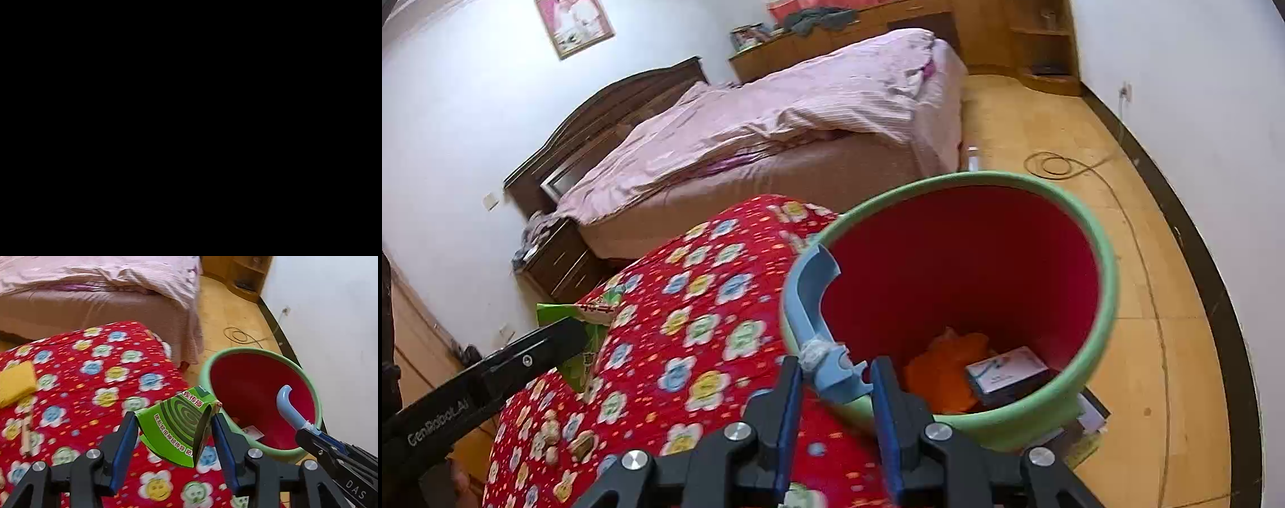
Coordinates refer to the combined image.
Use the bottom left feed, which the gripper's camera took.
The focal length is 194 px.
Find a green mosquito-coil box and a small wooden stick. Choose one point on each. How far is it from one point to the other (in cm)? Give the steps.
Green mosquito-coil box: pixel (179, 429), depth ~ 11.8 cm
Small wooden stick: pixel (26, 437), depth ~ 18.2 cm
Gap in the image plane ~ 20.4 cm
Depth gap = 18.2 - 11.8 = 6.4 cm
Straight-line distance = sqrt(gap in the image plane**2 + depth gap**2) = sqrt(20.4**2 + 6.4**2) = 21.4 cm
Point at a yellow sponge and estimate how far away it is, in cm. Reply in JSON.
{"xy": [16, 382], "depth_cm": 23.1}
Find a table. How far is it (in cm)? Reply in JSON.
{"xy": [103, 386], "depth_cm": 28.4}
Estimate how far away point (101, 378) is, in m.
0.295
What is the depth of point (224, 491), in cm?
18.7
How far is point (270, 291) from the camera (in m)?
1.916
